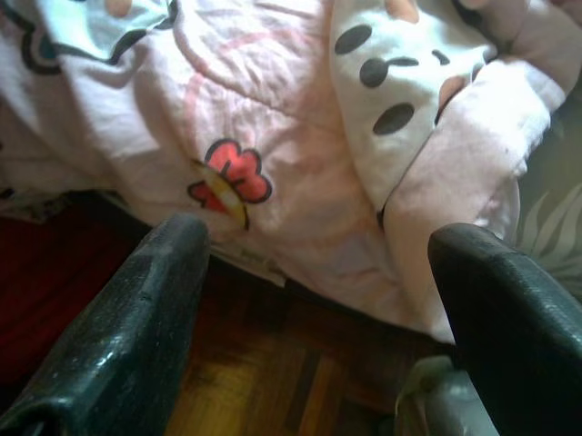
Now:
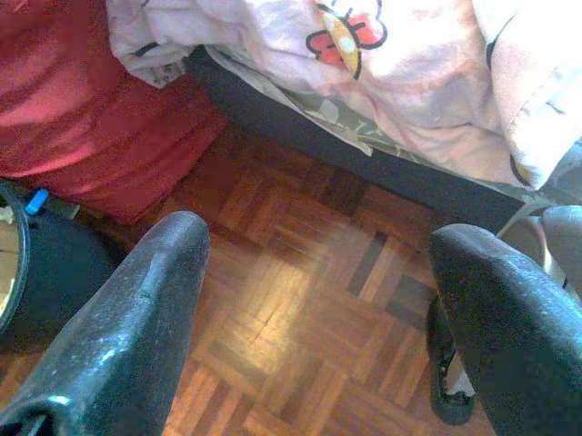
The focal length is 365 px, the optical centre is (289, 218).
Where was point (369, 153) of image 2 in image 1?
[282, 285]
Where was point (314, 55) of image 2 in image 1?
[198, 204]
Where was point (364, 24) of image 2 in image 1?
[243, 181]
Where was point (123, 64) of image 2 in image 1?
out of view
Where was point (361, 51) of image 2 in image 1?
[246, 205]
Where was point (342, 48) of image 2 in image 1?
[225, 202]
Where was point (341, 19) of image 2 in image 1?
[218, 174]
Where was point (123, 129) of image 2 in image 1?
out of view
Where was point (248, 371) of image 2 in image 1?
out of view
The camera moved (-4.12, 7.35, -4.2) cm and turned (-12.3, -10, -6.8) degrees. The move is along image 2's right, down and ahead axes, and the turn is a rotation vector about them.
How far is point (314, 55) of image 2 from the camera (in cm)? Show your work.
In image 1: (198, 204)
Lens distortion: small
Corrected for the turn = (198, 204) rotated by (12.3, 10, 6.8) degrees = (269, 118)
Shift in y = 118 - 55 = 63 px
Pixels from centre = 118 - 218 = -100 px
Depth = (focal length * move down - pixels from centre * move ahead) / shift = (365 * 7.35 - (-100) * (-4.2)) / 63 = (2682.75 - 420) / 63 = 2262.75 / 63 = 35.9 cm
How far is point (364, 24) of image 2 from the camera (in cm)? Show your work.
In image 1: (243, 181)
Lens distortion: small
Corrected for the turn = (243, 181) rotated by (12.3, 10, 6.8) degrees = (316, 98)
Shift in y = 98 - 24 = 74 px
Pixels from centre = 98 - 218 = -120 px
Depth = (focal length * move down - pixels from centre * move ahead) / shift = (365 * 7.35 - (-120) * (-4.2)) / 74 = (2682.75 - 504) / 74 = 2178.75 / 74 = 29.4 cm
